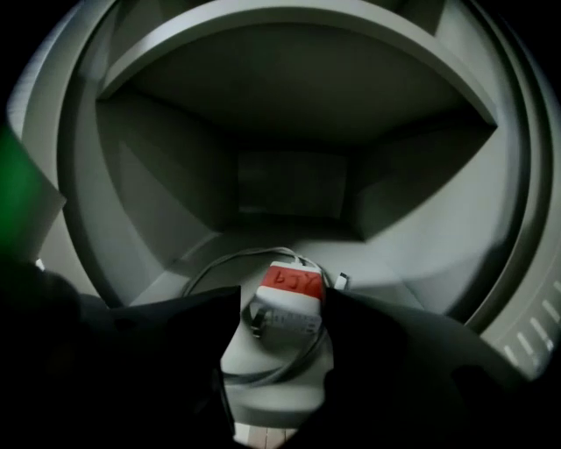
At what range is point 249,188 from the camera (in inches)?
15.25

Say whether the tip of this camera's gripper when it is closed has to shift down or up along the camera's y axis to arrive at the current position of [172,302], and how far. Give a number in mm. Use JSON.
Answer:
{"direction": "up", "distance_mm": 17}

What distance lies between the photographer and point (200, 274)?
14.4 centimetres

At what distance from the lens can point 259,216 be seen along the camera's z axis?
1.305 ft

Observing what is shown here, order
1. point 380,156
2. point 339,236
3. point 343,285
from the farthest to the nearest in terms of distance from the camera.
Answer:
point 339,236 > point 380,156 > point 343,285

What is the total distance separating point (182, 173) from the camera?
158 mm

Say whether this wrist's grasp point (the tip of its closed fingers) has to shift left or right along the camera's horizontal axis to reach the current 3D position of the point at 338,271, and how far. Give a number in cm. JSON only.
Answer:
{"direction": "right", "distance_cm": 8.6}

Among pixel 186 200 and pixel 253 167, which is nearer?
pixel 186 200

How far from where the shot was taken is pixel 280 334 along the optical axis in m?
0.089

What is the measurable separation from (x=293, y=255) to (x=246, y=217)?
233 millimetres

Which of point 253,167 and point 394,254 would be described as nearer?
point 394,254

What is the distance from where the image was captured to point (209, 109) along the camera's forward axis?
136 millimetres

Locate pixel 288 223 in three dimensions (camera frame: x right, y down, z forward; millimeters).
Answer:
(17, -3, 349)

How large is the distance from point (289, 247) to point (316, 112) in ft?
0.715

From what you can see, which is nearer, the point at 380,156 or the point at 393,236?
the point at 393,236

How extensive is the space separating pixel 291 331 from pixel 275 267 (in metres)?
0.056

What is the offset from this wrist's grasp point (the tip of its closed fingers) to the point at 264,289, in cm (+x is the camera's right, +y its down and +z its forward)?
(-0.9, 0.3, 0.0)

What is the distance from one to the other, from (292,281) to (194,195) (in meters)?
0.199

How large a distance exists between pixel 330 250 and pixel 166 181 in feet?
0.891

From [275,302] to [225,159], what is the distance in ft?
1.025

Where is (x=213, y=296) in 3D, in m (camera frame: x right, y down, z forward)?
(-0.039, 0.041, 0.064)

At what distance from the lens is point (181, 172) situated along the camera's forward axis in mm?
156

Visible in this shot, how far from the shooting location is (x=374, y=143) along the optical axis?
219 mm

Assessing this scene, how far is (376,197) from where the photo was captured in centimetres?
22.5

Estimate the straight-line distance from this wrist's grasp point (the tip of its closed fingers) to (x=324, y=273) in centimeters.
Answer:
9.0

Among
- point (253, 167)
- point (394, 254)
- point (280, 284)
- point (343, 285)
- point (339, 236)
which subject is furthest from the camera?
point (253, 167)

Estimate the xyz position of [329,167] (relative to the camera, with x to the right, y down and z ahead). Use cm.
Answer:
(13.7, -16.6, 36.2)
